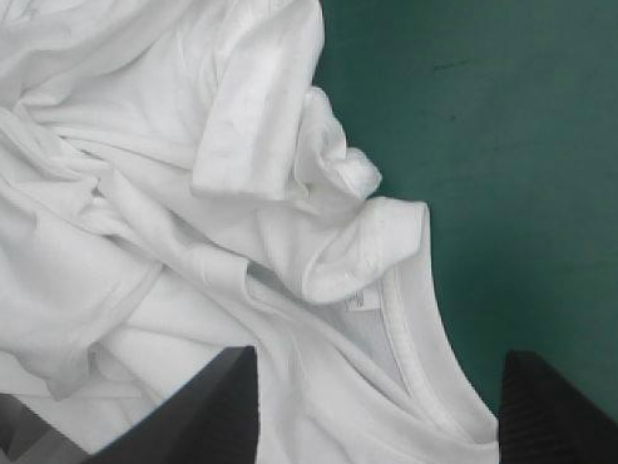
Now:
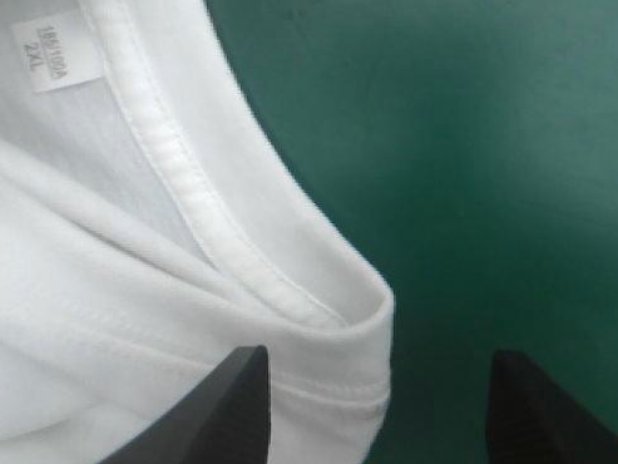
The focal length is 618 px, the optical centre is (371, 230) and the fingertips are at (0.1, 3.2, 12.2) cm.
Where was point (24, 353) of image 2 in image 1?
[322, 433]
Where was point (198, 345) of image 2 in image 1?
[401, 442]
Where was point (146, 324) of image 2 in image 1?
[378, 428]
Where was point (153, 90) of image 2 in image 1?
[402, 318]
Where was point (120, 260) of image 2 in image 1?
[374, 394]
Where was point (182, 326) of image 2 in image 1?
[396, 431]
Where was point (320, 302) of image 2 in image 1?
[463, 429]
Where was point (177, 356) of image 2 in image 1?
[390, 447]
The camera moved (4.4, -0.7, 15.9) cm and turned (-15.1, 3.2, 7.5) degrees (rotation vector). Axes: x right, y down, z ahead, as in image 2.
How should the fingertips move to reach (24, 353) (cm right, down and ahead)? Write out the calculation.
In image 1: (322, 433)
Lens distortion: small
With the camera's turn undone = (322, 433) rotated by (15.1, -3.2, -7.5) degrees = (306, 271)
Parallax in x = 306 - 24 = 282 px
Pixels from centre = 306 - 371 = -65 px
Depth = (focal length × move right - pixels from centre × move ahead) / parallax = (618 × 4.4 - (-65) × 15.9) / 282 = (2719.2 - (-1033.5)) / 282 = 3752.7 / 282 = 13.3 cm
Right of the camera = (x - centre x) × depth / focal length = (24 - 371) × 13.3 / 618 = -7.5 cm
Down from the camera = (y - centre y) × depth / focal length = (353 - 230) × 13.3 / 618 = 2.6 cm
Offset = (right, down, depth) - fingertips = (-7.5, 2.6, 13.3) - (0.1, 3.2, 12.2) = (-7.6, -0.6, 1.1) cm
Between the fingers? no
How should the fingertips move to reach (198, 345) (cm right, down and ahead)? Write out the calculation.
In image 1: (401, 442)
Lens distortion: small
With the camera's turn undone = (401, 442) rotated by (15.1, -3.2, -7.5) degrees = (381, 268)
Parallax in x = 381 - 198 = 183 px
Pixels from centre = 381 - 371 = 10 px
Depth = (focal length × move right - pixels from centre × move ahead) / parallax = (618 × 4.4 - 10 × 15.9) / 183 = (2719.2 - 159) / 183 = 2560.2 / 183 = 14.0 cm
Right of the camera = (x - centre x) × depth / focal length = (198 - 371) × 14.0 / 618 = -3.9 cm
Down from the camera = (y - centre y) × depth / focal length = (345 - 230) × 14.0 / 618 = 2.6 cm
Offset = (right, down, depth) - fingertips = (-3.9, 2.6, 14.0) - (0.1, 3.2, 12.2) = (-4.0, -0.6, 1.8) cm
Between the fingers? no
